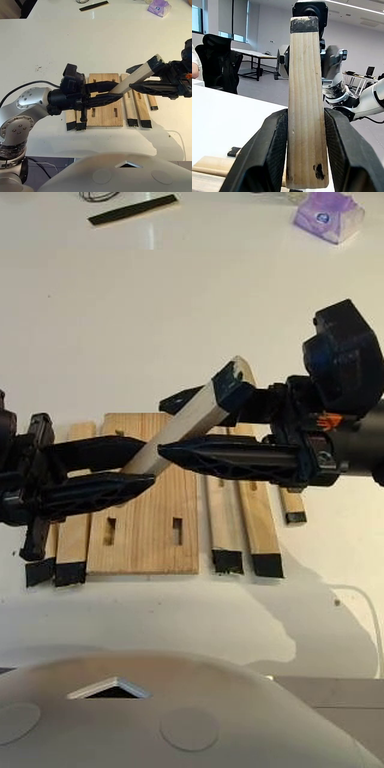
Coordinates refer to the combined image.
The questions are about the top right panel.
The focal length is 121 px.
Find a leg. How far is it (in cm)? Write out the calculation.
Pixel: (306, 99)
Edges: (288, 103), (322, 101)
Span in the image = sqrt((322 - 288)**2 + (103 - 101)**2) = 34 px
Real span ~ 2.7 cm
Depth = focal length * real span / span in the image = 121 * 2.7 / 34 = 9.6 cm
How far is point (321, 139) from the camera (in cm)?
8.3
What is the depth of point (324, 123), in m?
0.086
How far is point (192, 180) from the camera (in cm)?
21.1
